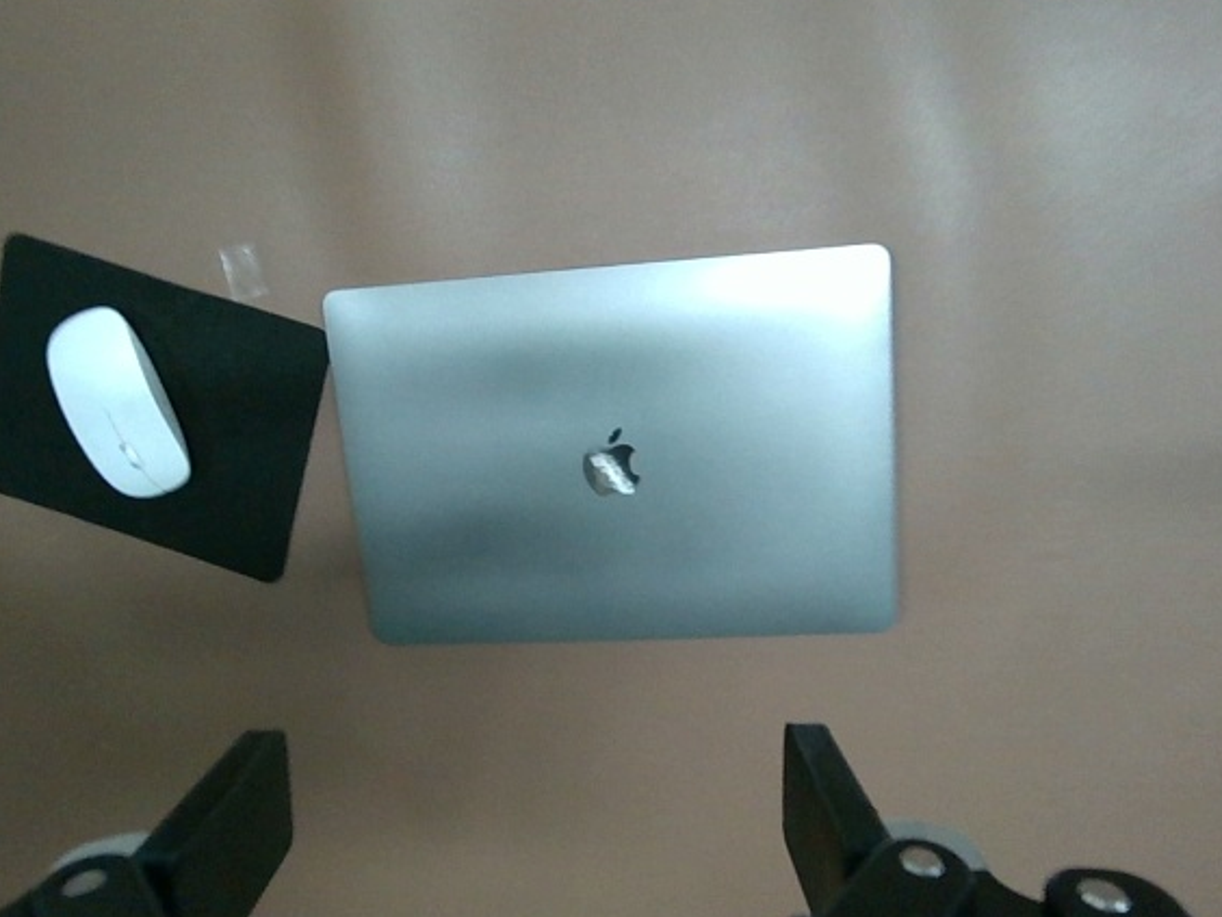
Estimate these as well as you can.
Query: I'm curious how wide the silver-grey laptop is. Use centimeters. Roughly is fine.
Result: 21 centimetres
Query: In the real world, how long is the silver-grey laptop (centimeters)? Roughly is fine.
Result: 30 centimetres
